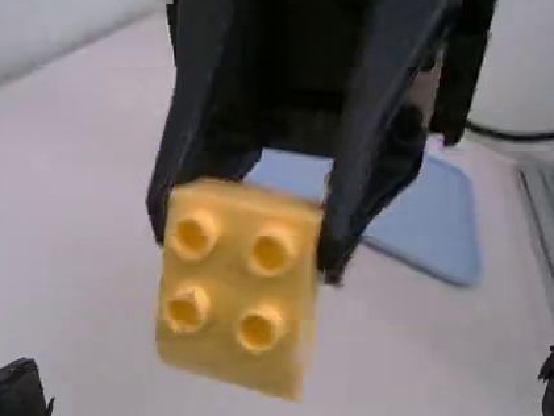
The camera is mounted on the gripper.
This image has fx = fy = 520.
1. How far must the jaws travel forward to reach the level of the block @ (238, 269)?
1.6 cm
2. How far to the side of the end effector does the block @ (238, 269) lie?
left: 1.1 cm
